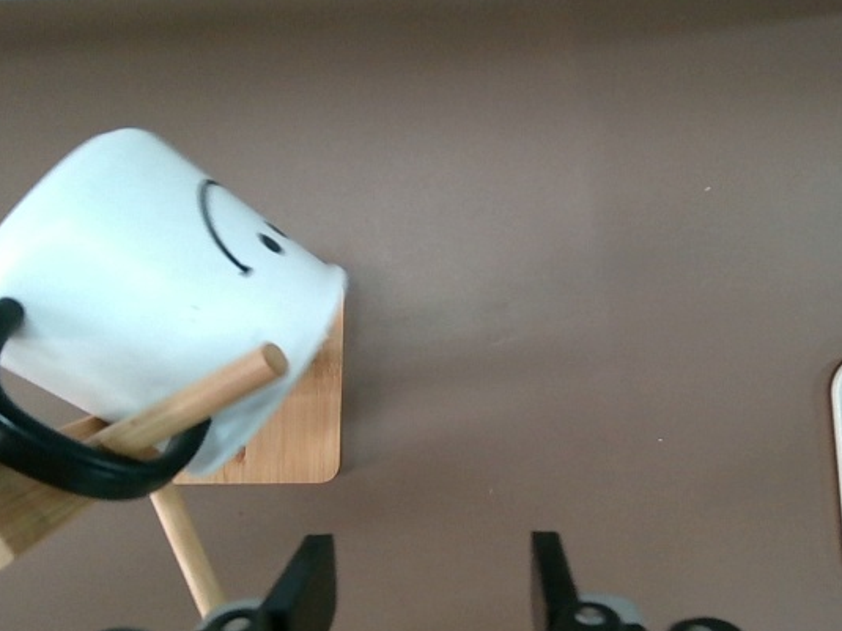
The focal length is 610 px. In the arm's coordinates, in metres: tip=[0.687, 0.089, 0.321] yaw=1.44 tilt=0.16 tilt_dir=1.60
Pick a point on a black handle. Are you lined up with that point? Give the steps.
Black handle: pixel (0, 428)
Where the gripper would land: (395, 389)
Offset right in the picture ~ -0.096 m
Offset up in the picture ~ 0.045 m (measured parallel to the ground, though from here the point appears below the landing spot)
Picture right, in the arm's axes = (cos(yaw), sin(yaw)) = (cos(1.44), sin(1.44)) = (0.130, 0.991)
Picture up, in the arm's axes = (-sin(yaw), cos(yaw)) = (-0.991, 0.130)
Move = offset right * picture right + offset up * picture up = -0.096 * (0.130, 0.991) + 0.045 * (-0.991, 0.130) = (-0.057, -0.089) m
Goal = tip + move = (0.687, 0.089) + (-0.057, -0.089) = (0.630, 0.000) m
Length of the move = sqrt((-0.057)**2 + (-0.089)**2) = 0.106 m
Lined up (within 0.02 m)? 0.106 >= 0.02, so no
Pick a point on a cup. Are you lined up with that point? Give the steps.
Cup: pixel (147, 279)
Where the gripper would land: (395, 389)
Offset right in the picture ~ -0.075 m
Offset up in the picture ~ 0.078 m
Picture right, in the arm's axes = (cos(yaw), sin(yaw)) = (cos(1.44), sin(1.44)) = (0.130, 0.991)
Picture up, in the arm's axes = (-sin(yaw), cos(yaw)) = (-0.991, 0.130)
Move = offset right * picture right + offset up * picture up = -0.075 * (0.130, 0.991) + 0.078 * (-0.991, 0.130) = (-0.087, -0.064) m
Goal = tip + move = (0.687, 0.089) + (-0.087, -0.064) = (0.600, 0.025) m
Length of the move = sqrt((-0.087)**2 + (-0.064)**2) = 0.108 m
Lined up (within 0.02 m)? 0.108 >= 0.02, so no
